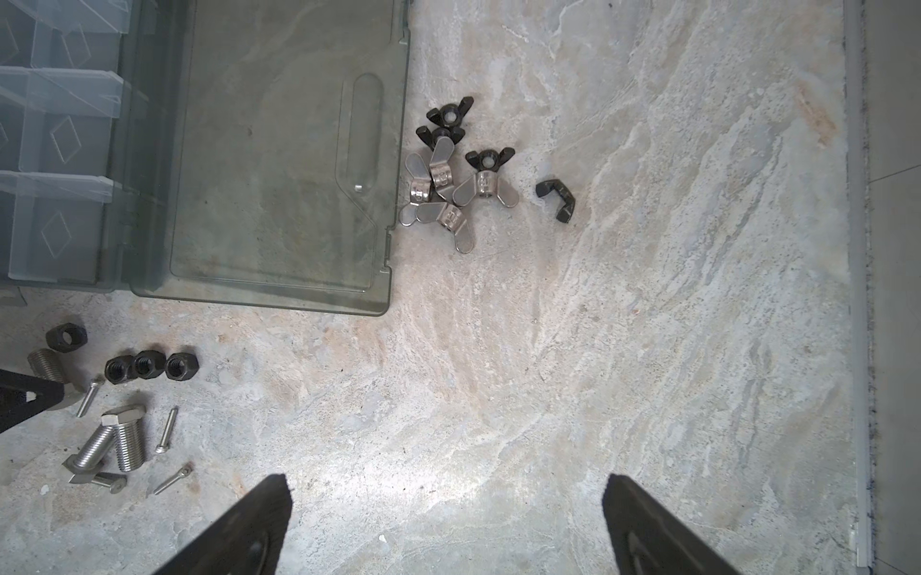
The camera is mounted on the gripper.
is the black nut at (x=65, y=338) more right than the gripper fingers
No.
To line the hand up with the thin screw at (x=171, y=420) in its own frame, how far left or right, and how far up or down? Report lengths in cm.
Shift 23.6 centimetres to the left and 12.1 centimetres down.
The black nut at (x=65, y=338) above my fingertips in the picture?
Yes.
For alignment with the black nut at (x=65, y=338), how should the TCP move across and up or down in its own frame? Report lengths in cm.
Aligning the claw with the black nut at (x=65, y=338) in gripper coordinates takes 33.3 centimetres to the left and 6.3 centimetres down.
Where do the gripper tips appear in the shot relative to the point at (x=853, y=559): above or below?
The gripper tips appear above the point at (x=853, y=559) in the shot.
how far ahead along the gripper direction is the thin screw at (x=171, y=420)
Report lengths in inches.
6.0 inches or so.
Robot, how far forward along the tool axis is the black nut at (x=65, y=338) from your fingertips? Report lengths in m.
I'd say 0.186 metres.
